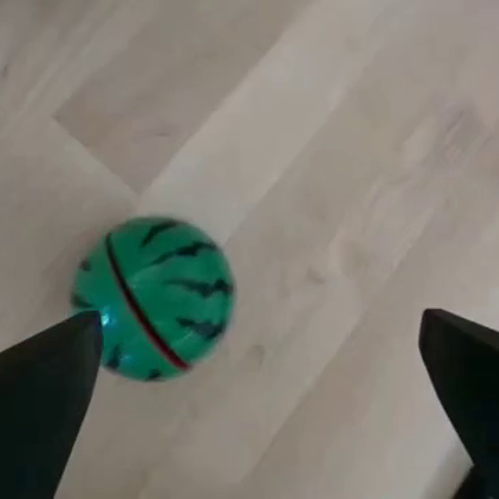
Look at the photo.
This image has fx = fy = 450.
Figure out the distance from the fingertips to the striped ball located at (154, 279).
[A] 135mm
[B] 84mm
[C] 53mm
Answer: [C]
